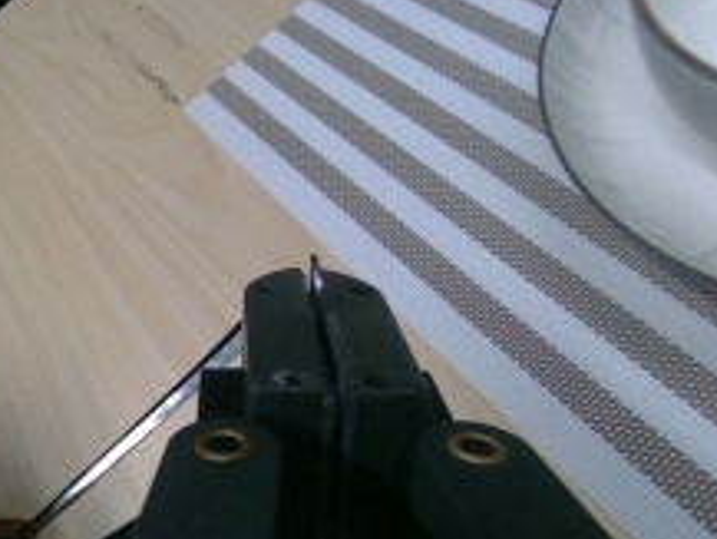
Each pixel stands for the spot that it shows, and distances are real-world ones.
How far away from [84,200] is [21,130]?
83 millimetres

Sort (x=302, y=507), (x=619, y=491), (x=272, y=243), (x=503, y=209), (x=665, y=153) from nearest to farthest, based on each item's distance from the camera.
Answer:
(x=302, y=507) → (x=619, y=491) → (x=665, y=153) → (x=503, y=209) → (x=272, y=243)

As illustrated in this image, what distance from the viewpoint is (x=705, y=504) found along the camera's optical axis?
0.20 meters

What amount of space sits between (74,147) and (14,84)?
3.46 inches

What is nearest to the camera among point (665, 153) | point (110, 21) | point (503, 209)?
point (665, 153)

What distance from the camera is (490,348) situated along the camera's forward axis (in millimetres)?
238

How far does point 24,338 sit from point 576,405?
0.23 metres

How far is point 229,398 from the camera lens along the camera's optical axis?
8.8 cm

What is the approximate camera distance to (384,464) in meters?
0.08

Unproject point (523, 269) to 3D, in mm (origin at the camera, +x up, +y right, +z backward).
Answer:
(0, 53, -248)

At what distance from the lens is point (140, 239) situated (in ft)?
1.01

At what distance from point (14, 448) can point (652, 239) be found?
24.3 centimetres

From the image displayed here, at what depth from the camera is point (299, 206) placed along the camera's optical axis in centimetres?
29.0

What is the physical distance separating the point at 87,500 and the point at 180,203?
0.430 feet

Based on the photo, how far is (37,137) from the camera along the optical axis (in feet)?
1.21

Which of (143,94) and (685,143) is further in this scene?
(143,94)

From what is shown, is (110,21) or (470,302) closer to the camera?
(470,302)

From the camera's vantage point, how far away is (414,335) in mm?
248

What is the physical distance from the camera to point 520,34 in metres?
0.30

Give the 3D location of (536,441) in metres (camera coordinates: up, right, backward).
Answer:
(-0.050, 0.051, -0.221)

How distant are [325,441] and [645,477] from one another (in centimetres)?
15.6

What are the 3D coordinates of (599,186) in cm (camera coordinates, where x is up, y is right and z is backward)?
(2.4, 6.8, -22.2)

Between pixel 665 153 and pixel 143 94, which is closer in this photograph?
pixel 665 153
